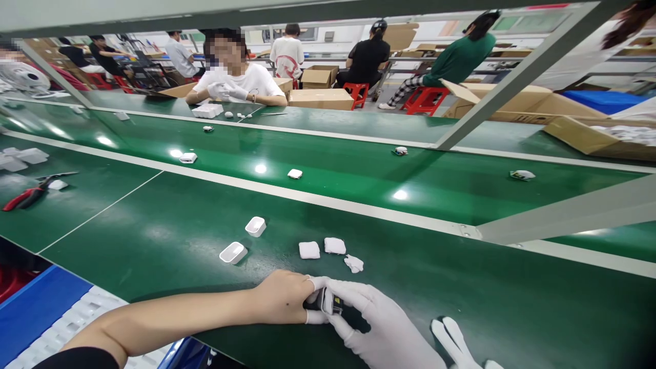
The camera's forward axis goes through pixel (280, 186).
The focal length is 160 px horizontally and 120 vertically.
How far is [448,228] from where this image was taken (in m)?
0.368

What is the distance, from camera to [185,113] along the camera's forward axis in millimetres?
965

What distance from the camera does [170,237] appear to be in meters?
0.370

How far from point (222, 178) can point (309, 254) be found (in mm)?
368

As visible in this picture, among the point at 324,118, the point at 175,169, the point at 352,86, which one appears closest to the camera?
the point at 175,169

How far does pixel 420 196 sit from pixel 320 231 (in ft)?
1.036

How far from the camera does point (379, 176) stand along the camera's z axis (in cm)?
49.9

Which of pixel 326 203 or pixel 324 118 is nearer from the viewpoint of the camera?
pixel 326 203

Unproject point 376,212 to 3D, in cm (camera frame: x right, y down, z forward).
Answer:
(23.7, 8.6, 40.0)

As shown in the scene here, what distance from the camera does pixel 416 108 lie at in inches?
88.06

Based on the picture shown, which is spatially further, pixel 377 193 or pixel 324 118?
pixel 324 118

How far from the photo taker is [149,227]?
0.394 meters

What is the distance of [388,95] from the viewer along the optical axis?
11.822ft

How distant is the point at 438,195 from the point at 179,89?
2054 mm

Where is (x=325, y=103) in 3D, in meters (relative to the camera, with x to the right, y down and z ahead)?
(0.350, -0.834, 1.251)

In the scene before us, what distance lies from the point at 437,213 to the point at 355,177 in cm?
22.3

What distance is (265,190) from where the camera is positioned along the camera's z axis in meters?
0.465

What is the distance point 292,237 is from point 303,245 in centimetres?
3.5

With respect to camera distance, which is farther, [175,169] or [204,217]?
[175,169]

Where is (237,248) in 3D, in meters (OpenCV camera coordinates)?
(-0.079, 0.155, 0.302)

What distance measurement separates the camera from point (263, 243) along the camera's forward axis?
13.70 inches

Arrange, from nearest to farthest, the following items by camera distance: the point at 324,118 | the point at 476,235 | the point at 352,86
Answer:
1. the point at 476,235
2. the point at 324,118
3. the point at 352,86

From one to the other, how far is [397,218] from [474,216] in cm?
19.9
